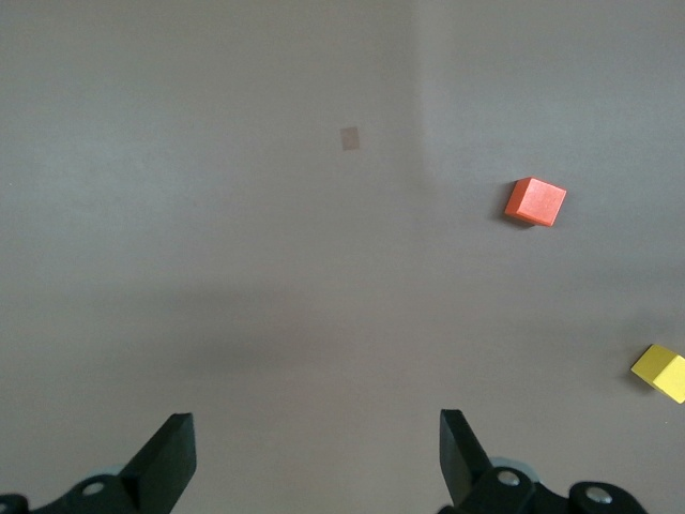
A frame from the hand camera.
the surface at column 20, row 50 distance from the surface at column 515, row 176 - 697 mm
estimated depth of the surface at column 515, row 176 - 562 mm
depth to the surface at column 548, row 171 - 559 mm
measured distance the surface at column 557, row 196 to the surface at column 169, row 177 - 517 mm
